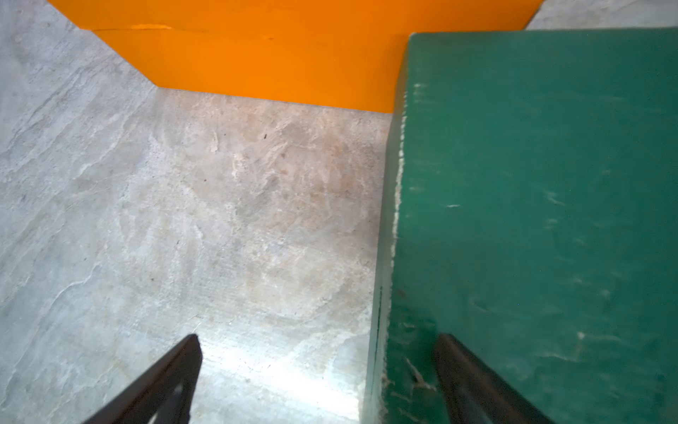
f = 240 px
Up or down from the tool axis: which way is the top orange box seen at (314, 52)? up
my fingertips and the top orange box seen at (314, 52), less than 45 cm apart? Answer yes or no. yes
